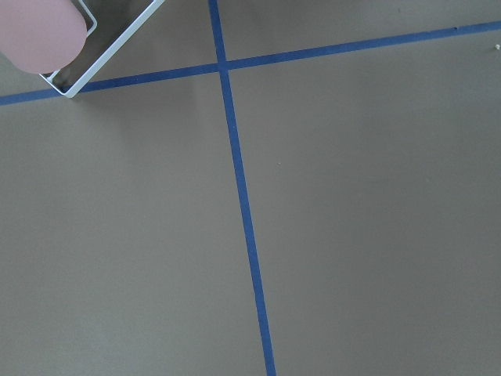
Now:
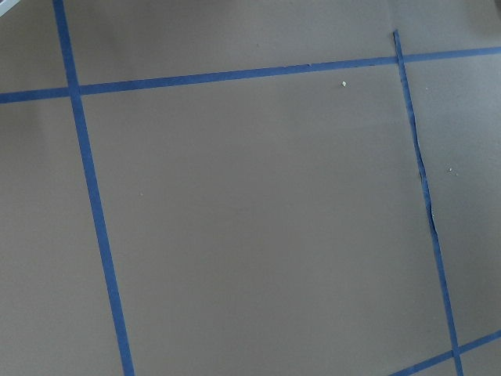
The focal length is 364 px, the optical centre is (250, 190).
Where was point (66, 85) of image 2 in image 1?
[215, 61]
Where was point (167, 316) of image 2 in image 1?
[300, 280]
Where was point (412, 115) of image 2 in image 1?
out of view
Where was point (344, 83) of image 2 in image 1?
[497, 46]
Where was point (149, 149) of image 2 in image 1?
[288, 120]
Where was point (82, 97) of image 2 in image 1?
[229, 71]
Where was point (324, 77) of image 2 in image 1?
[474, 41]
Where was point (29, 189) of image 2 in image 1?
[184, 156]
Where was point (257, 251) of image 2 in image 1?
[392, 225]
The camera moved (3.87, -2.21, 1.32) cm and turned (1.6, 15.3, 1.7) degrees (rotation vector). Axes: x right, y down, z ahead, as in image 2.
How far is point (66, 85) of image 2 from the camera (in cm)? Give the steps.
In image 1: (215, 61)
Lens distortion: small
Corrected for the turn = (215, 61) rotated by (-1.6, -15.3, -1.7) degrees = (109, 67)
Shift in x = 109 - 66 = 43 px
Pixels from centre = 109 - 250 = -141 px
Depth = (focal length × move right - pixels from centre × move ahead) / shift = (364 × 3.87 - (-141) × 1.32) / 43 = (1408.68 - (-186.12)) / 43 = 1594.8 / 43 = 37.1 cm
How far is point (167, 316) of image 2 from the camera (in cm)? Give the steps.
In image 1: (300, 280)
Lens distortion: small
Corrected for the turn = (300, 280) rotated by (-1.6, -15.3, -1.7) degrees = (205, 291)
Shift in x = 205 - 167 = 38 px
Pixels from centre = 205 - 250 = -45 px
Depth = (focal length × move right - pixels from centre × move ahead) / shift = (364 × 3.87 - (-45) × 1.32) / 38 = (1408.68 - (-59.4)) / 38 = 1468.08 / 38 = 38.6 cm
